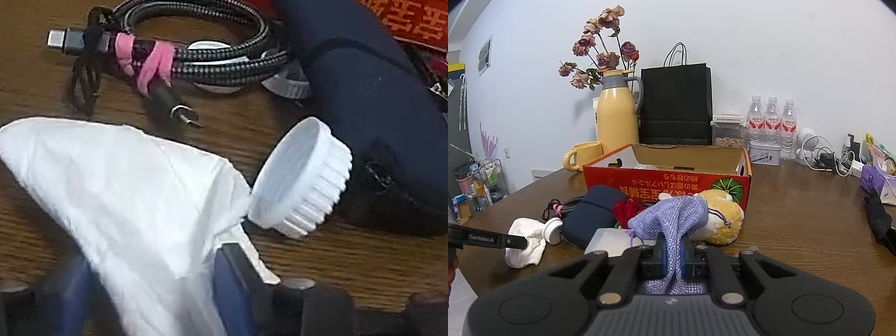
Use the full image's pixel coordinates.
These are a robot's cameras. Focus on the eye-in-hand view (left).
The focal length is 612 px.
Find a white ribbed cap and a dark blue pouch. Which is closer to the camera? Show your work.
White ribbed cap: pixel (302, 178), depth: about 18.4 cm
Dark blue pouch: pixel (372, 105), depth: about 21.0 cm
Depths: 18.4 < 21.0
Closer to the camera: white ribbed cap
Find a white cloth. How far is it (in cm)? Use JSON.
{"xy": [134, 194], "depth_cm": 16.3}
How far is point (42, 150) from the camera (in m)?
0.17
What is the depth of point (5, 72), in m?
0.26
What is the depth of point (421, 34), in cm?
33.8
